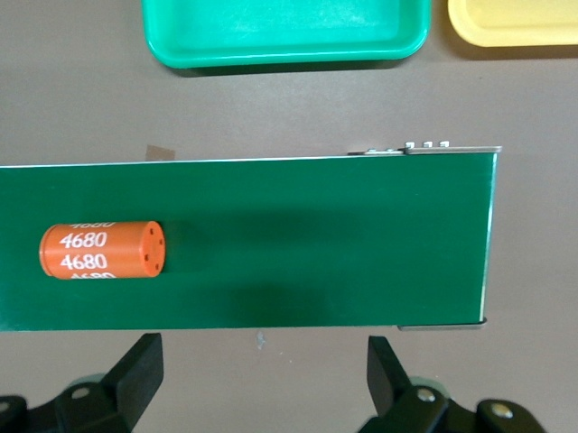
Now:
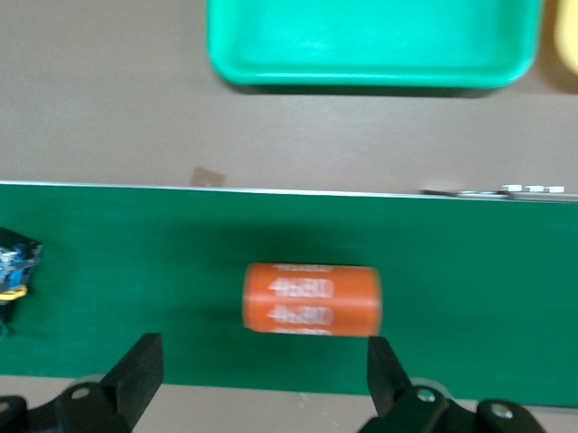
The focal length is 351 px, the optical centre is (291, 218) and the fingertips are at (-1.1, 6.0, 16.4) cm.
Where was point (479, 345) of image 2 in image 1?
[393, 280]
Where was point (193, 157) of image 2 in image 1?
[145, 136]
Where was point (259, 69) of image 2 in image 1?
[195, 53]
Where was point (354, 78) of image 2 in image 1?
[276, 57]
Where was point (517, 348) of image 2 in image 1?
[424, 280]
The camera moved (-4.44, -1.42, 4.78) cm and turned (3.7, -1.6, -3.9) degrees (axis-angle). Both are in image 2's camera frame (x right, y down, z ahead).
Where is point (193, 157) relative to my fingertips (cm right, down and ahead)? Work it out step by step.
Match in image 1: (145, 136)
Lens distortion: small
Without the rotation = (145, 136) rotated by (-3.7, 1.6, 3.9) degrees = (163, 151)
Parallax in x = 163 - 193 = -30 px
Pixels from centre = 163 - 291 = -128 px
Depth = (focal length * move right - pixels from centre * move ahead) / parallax = (351 * (-4.44) - (-128) * 4.78) / (-30) = (-1558.44 - (-611.84)) / (-30) = -946.6 / (-30) = 31.6 cm
Right of the camera = (x - centre x) * depth / focal length = (193 - 291) * 31.6 / 351 = -8.8 cm
Down from the camera = (y - centre y) * depth / focal length = (157 - 218) * 31.6 / 351 = -5.5 cm
From the fingertips = (right, down, depth) - fingertips = (-8.8, -5.5, 31.6) - (-1.1, 6.0, 16.4) = (-7.7, -11.5, 15.2) cm
Between the fingers? no
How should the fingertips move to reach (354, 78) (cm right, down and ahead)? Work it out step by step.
Match in image 1: (276, 57)
Lens distortion: small
Without the rotation = (276, 57) rotated by (-3.7, 1.6, 3.9) degrees = (296, 83)
Parallax in x = 296 - 354 = -58 px
Pixels from centre = 296 - 291 = 5 px
Depth = (focal length * move right - pixels from centre * move ahead) / parallax = (351 * (-4.44) - 5 * 4.78) / (-58) = (-1558.44 - 23.9) / (-58) = -1582.34 / (-58) = 27.3 cm
Right of the camera: about 4.9 cm
Down from the camera: about -11.0 cm
From the fingertips = (right, down, depth) - fingertips = (4.9, -11.0, 27.3) - (-1.1, 6.0, 16.4) = (6.0, -17.0, 10.9) cm
Between the fingers? no
